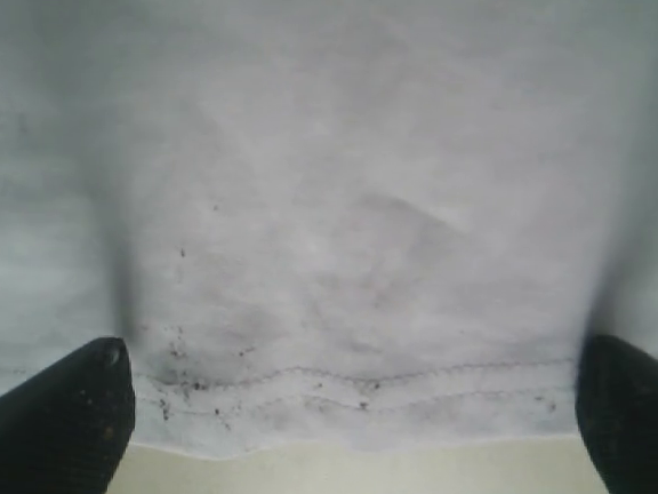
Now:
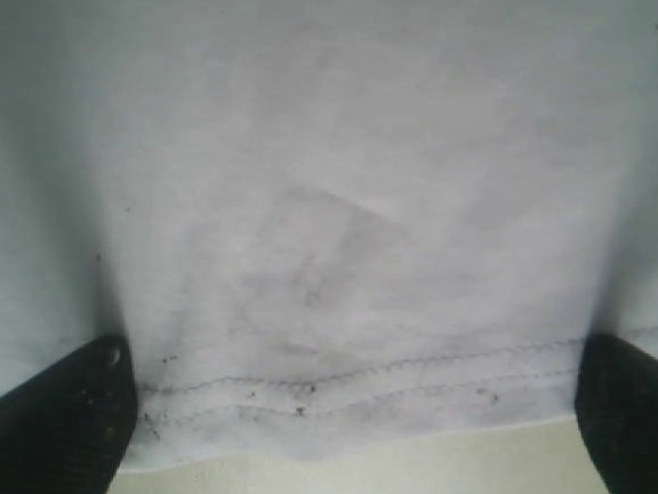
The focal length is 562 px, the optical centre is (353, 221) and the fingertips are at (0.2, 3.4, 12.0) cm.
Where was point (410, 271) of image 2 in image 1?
[473, 279]
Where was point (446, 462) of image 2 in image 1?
[501, 467]
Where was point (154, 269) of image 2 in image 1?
[236, 265]
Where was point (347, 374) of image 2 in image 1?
[409, 374]
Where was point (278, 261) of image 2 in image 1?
[349, 263]
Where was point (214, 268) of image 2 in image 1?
[291, 266]
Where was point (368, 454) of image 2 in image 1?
[426, 453]
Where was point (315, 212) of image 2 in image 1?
[387, 218]
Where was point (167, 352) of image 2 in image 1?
[244, 345]
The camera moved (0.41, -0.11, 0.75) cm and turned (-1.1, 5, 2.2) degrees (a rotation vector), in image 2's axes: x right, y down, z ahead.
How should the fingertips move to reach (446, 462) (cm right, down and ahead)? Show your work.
In image 1: (501, 467)
Lens distortion: small
With the camera's turn undone = (501, 467) rotated by (1.1, -5, -2.2) degrees = (457, 445)
Disparity in y = 445 − 462 = -17 px
Pixels from centre = 445 − 221 = 224 px
Depth = (focal length × move down − pixels from centre × move ahead) / disparity = (562 × (-0.11) − 224 × 0.75) / (-17) = (-61.82 − 168) / (-17) = -229.82 / (-17) = 13.5 cm
Right of the camera = (x − centre x) × depth / focal length = (446 − 353) × 13.5 / 562 = 2.2 cm
Down from the camera = (y − centre y) × depth / focal length = (462 − 221) × 13.5 / 562 = 5.8 cm
Offset = (right, down, depth) − fingertips = (2.2, 5.8, 13.5) − (0.2, 3.4, 12.0) = (2.0, 2.4, 1.5) cm
Between the fingers? no
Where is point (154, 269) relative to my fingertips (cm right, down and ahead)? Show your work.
In image 1: (236, 265)
Lens distortion: small
With the camera's turn undone = (236, 265) rotated by (1.1, -5, -2.2) degrees = (186, 261)
Disparity in x = 186 − 154 = 32 px
Pixels from centre = 186 − 353 = -167 px
Depth = (focal length × move right − pixels from centre × move ahead) / disparity = (562 × 0.41 − (-167) × 0.75) / 32 = (230.42 − (-125.25)) / 32 = 355.67 / 32 = 11.1 cm
Right of the camera = (x − centre x) × depth / focal length = (154 − 353) × 11.1 / 562 = -3.9 cm
Down from the camera = (y − centre y) × depth / focal length = (269 − 221) × 11.1 / 562 = 0.9 cm
Offset = (right, down, depth) − fingertips = (-3.9, 0.9, 11.1) − (0.2, 3.4, 12.0) = (-4.1, -2.5, -0.9) cm
Between the fingers? no
